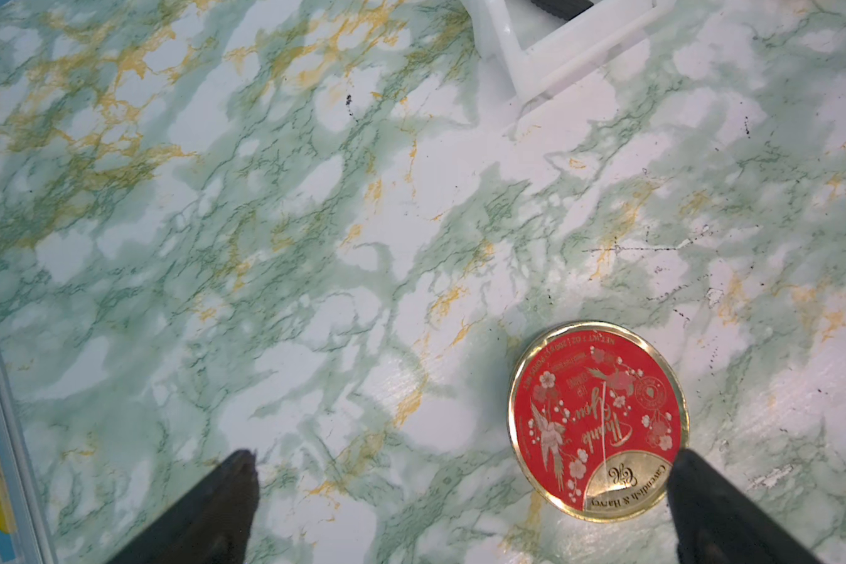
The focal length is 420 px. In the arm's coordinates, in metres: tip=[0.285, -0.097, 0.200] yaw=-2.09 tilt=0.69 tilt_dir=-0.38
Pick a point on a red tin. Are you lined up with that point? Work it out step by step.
Red tin: at (597, 421)
Going straight down, the gripper lands at: (484, 378)
Offset right in the picture ≈ 0.063 m
Offset up in the picture ≈ -0.018 m
Picture right, in the arm's axes = (cos(yaw), sin(yaw)) = (cos(-2.09), sin(-2.09)) = (-0.496, -0.868)
Picture up, in the arm's axes = (-sin(yaw), cos(yaw)) = (0.868, -0.496)
Move = offset right * picture right + offset up * picture up = 0.063 * (-0.496, -0.868) + (-0.018) * (0.868, -0.496) = (-0.047, -0.046) m
New position = tip + move = (0.285, -0.097) + (-0.047, -0.046) = (0.238, -0.143) m
Length of the move = sqrt((-0.047)^2 + (-0.046)^2) = 0.066 m
Lined up (within 0.02 m)? 0.066 >= 0.02, so no
